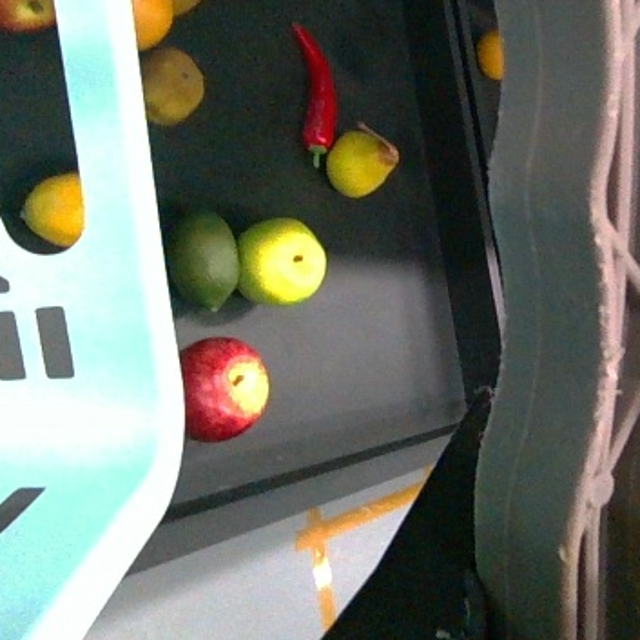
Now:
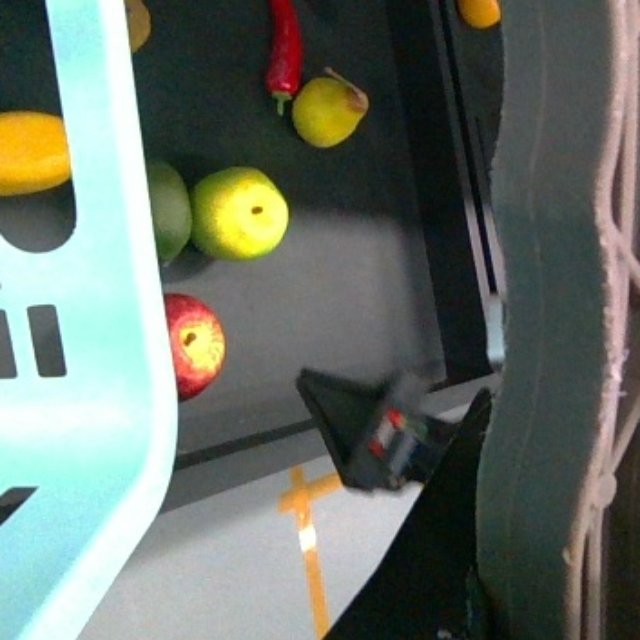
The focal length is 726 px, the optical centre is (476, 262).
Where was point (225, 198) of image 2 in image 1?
[269, 247]
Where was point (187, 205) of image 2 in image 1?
[235, 254]
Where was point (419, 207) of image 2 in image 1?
[443, 253]
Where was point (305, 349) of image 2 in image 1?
[337, 389]
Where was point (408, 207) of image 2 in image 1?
[433, 253]
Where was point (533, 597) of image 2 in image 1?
on the gripper
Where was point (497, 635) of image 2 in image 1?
on the gripper
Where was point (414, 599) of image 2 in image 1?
on the gripper
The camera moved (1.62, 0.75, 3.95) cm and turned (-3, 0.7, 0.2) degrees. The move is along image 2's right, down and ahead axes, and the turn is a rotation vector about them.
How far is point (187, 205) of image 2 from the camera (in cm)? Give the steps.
Match in image 1: (235, 254)
Lens distortion: small
Corrected for the turn = (235, 254) rotated by (3, -0.7, -0.2) degrees = (225, 217)
Shift in x = 225 - 187 = 38 px
Pixels from centre = 225 - 476 = -251 px
Depth = (focal length * move right - pixels from centre * move ahead) / shift = (726 * 1.62 - (-251) * 3.95) / 38 = (1176.12 - (-991.45)) / 38 = 2167.57 / 38 = 57.0 cm
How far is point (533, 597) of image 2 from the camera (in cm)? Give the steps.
Match in image 1: it moves with the camera, so can't triangulate
Depth ≈ 6.4 cm
